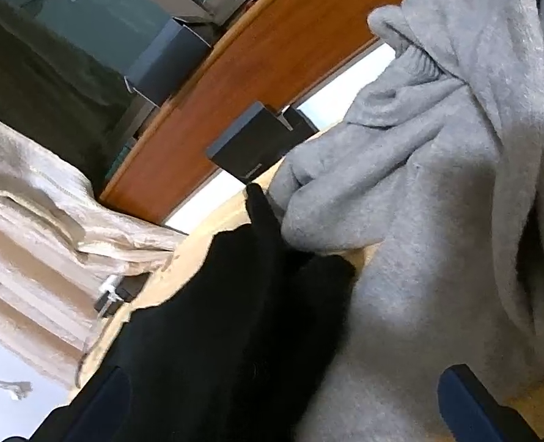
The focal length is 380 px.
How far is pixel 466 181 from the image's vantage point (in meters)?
0.17

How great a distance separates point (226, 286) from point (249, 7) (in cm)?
29.6

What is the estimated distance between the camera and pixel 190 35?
374 mm

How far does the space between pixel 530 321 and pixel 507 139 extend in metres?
0.06

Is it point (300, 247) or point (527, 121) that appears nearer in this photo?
point (527, 121)

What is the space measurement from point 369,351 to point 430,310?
1.45 inches

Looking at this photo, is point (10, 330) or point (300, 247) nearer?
point (300, 247)

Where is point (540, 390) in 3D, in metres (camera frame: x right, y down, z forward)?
(0.095, 0.057, 0.097)

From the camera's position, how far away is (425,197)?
0.595 ft

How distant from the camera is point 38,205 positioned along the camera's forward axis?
596 millimetres

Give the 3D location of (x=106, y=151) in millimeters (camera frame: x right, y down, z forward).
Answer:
(-328, -143, 689)

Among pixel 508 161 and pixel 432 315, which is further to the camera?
pixel 432 315

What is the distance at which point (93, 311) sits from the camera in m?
0.85

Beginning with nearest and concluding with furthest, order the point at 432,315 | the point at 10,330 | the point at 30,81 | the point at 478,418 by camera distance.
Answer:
the point at 478,418 < the point at 432,315 < the point at 30,81 < the point at 10,330

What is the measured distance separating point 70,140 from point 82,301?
0.40 m

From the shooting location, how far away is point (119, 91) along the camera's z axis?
825mm

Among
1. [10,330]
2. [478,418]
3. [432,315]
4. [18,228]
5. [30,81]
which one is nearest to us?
[478,418]

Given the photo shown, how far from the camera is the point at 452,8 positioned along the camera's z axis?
14.9 centimetres

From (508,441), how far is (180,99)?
1.531 feet

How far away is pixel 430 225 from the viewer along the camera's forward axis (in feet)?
0.59

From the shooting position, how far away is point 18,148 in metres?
0.61

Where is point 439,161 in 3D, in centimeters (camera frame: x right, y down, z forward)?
(8.4, -3.1, 17.5)

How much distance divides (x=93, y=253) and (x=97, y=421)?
588mm
